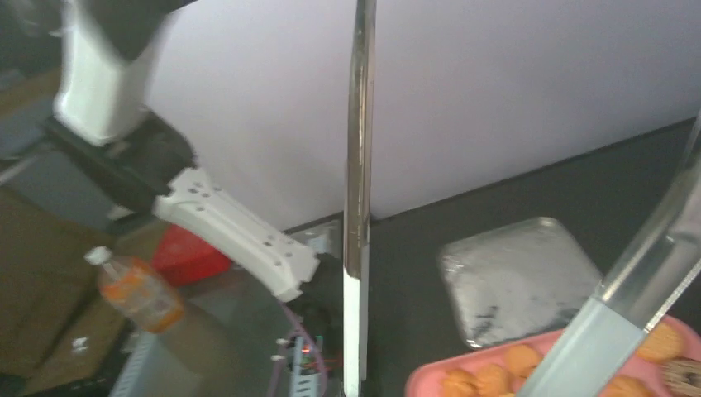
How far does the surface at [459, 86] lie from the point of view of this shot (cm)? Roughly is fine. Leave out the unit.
63
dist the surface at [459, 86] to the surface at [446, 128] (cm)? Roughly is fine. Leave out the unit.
8
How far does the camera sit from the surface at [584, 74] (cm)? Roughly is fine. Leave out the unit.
62
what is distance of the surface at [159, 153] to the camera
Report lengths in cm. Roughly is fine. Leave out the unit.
40
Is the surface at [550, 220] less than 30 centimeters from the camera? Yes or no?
no
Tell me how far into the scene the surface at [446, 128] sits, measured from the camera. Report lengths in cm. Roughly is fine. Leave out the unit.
68
